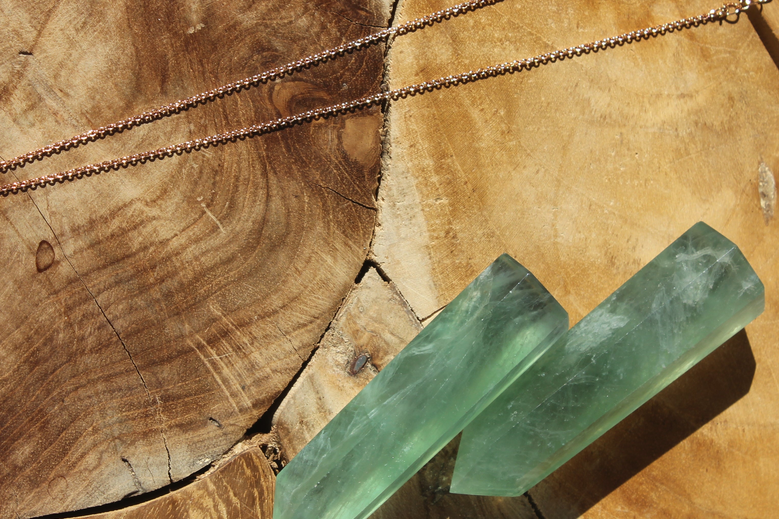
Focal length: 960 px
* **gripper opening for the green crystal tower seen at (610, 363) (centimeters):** 2.1
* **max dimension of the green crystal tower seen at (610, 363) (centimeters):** 7.8
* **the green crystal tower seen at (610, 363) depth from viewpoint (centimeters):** 20.0
